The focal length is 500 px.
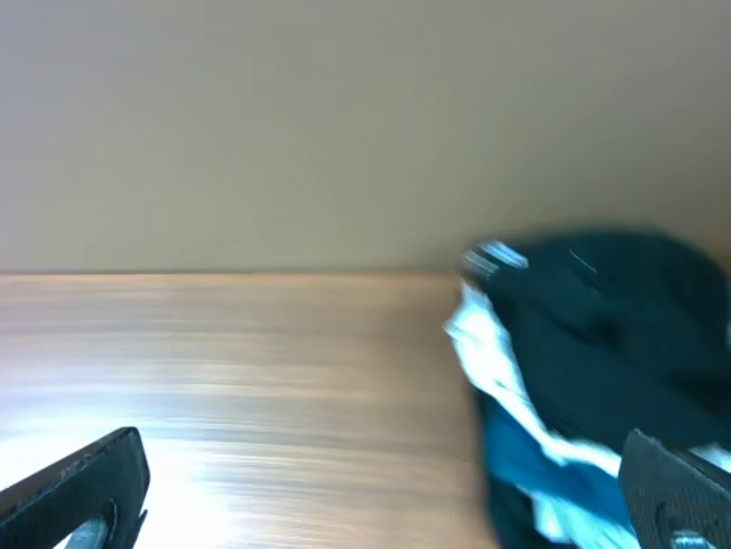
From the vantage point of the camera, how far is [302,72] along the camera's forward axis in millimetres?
428

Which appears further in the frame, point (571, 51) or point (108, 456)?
point (571, 51)

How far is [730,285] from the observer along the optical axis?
0.392m

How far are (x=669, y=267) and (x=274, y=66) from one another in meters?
0.373

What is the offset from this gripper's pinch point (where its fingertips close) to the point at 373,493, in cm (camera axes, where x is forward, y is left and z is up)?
(37.0, -0.3, -17.1)

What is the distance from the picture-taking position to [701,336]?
14.26 inches

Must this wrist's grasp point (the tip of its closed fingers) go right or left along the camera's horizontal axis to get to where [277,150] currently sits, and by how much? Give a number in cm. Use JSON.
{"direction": "left", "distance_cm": 9.2}

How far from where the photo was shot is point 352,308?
610 mm

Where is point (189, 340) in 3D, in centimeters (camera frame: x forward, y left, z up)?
(61.1, 21.2, -8.0)

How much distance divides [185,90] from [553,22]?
32.2cm

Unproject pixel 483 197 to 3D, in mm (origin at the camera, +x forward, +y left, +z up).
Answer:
(521, -127, 82)

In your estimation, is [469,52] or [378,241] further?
[378,241]

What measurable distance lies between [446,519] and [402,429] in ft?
0.310

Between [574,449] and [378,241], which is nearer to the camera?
[574,449]

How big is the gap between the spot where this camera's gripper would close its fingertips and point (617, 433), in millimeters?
306

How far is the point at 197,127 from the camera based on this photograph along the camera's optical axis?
1.606 feet

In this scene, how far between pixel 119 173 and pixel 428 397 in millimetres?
412

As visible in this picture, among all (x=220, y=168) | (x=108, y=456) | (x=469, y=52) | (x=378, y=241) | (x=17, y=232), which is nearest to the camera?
(x=108, y=456)

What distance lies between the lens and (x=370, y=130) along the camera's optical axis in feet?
1.537

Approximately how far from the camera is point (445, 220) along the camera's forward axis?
0.555 metres

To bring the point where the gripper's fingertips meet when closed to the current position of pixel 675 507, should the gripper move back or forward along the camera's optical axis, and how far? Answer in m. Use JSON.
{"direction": "back", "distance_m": 0.018}

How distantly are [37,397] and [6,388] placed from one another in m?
0.046

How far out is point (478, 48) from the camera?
15.40 inches

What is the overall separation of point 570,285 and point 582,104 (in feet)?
0.533

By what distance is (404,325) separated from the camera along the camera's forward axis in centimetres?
58.4

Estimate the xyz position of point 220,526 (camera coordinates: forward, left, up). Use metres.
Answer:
(0.464, 0.134, -0.234)

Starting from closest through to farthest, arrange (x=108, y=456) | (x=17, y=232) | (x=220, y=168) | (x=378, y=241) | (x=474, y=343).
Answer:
(x=108, y=456)
(x=474, y=343)
(x=220, y=168)
(x=378, y=241)
(x=17, y=232)
